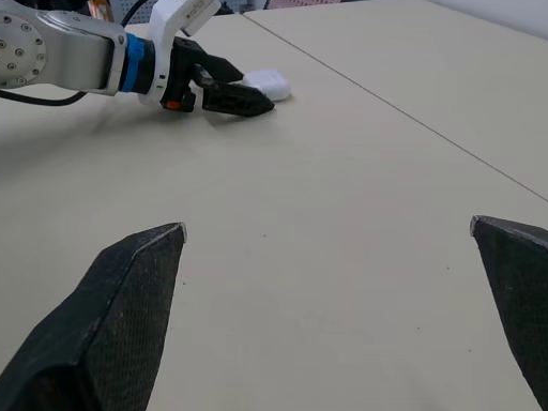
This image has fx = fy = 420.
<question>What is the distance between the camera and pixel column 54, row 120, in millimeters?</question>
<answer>389</answer>
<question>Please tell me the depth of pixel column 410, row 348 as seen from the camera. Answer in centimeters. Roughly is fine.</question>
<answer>21</answer>
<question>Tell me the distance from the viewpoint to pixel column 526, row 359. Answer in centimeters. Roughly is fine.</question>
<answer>8</answer>
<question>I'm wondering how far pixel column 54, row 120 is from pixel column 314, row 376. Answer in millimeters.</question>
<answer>333</answer>
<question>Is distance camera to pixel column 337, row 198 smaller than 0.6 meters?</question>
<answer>Yes.</answer>
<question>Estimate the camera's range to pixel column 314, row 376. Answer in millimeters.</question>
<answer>199</answer>
